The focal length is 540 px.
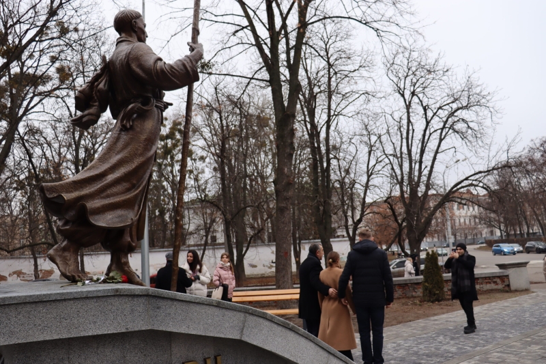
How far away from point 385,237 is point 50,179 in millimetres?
55397

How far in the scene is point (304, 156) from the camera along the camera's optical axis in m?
28.7

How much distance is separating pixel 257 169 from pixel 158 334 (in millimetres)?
27739

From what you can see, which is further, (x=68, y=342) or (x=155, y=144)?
(x=155, y=144)

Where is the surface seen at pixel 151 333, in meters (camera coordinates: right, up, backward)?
(-0.81, -1.01, -3.57)

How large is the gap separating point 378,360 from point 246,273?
30100 mm

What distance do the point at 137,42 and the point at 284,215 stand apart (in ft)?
32.9

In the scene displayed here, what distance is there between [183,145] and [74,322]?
224 centimetres

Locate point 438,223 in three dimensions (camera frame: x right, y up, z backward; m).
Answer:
(12.22, -3.07, -39.59)

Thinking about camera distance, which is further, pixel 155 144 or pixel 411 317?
pixel 411 317

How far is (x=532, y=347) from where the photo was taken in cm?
845

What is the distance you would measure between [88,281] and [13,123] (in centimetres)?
1234

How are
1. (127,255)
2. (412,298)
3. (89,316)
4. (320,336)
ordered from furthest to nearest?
1. (412,298)
2. (320,336)
3. (127,255)
4. (89,316)

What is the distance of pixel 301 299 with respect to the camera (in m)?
8.13

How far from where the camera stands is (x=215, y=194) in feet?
99.5

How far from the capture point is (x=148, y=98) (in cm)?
448

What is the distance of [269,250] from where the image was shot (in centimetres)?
3703

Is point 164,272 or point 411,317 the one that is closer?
point 164,272

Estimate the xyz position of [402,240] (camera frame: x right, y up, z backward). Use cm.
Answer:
(807, -362, -3347)

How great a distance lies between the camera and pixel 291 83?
15141 millimetres

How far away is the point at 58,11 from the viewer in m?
14.4

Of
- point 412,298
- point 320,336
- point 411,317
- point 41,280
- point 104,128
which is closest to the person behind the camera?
point 41,280

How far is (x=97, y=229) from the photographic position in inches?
157
